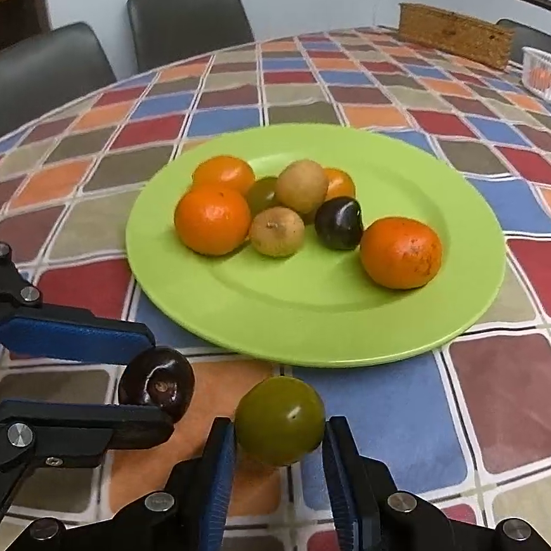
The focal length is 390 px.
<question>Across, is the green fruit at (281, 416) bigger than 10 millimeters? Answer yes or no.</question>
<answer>yes</answer>
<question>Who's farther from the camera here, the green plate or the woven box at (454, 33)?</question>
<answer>the woven box</answer>
